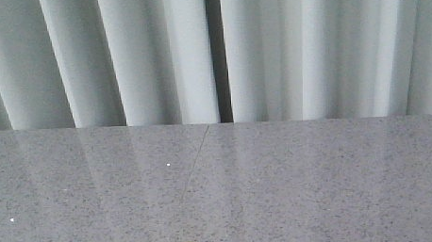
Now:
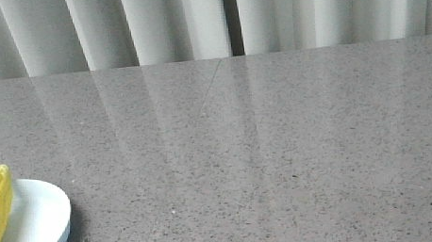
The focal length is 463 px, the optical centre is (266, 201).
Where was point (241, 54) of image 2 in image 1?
[230, 121]
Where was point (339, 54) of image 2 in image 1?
[324, 129]
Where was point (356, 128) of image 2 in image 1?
[341, 216]
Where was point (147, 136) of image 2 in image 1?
[132, 210]
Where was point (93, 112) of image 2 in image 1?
[78, 177]
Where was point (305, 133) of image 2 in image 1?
[291, 218]
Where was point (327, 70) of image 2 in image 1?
[313, 146]
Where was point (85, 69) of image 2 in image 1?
[71, 125]
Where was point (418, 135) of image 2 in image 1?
[401, 229]
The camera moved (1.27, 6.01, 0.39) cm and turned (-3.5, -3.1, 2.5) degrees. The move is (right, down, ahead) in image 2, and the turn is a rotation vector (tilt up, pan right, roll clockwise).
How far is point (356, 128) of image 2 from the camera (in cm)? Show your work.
Same point in image 1: (341, 216)
Lens distortion: small
Without the rotation = (341, 216) rotated by (3.5, 3.1, -2.5) degrees = (367, 184)
Disparity in y = 184 - 128 = 56 px
Pixels from centre = 184 - 201 = -17 px
Depth = (focal length * move down - pixels from centre * move ahead) / disparity = (463 * 6.01 - (-17) * 0.39) / 56 = (2782.63 - (-6.63)) / 56 = 2789.26 / 56 = 49.8 cm
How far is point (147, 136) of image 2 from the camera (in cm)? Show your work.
Same point in image 1: (132, 210)
Lens distortion: small
Without the rotation = (132, 210) rotated by (3.5, 3.1, -2.5) degrees = (159, 187)
Disparity in y = 187 - 136 = 51 px
Pixels from centre = 187 - 201 = -14 px
Depth = (focal length * move down - pixels from centre * move ahead) / disparity = (463 * 6.01 - (-14) * 0.39) / 51 = (2782.63 - (-5.46)) / 51 = 2788.09 / 51 = 54.7 cm
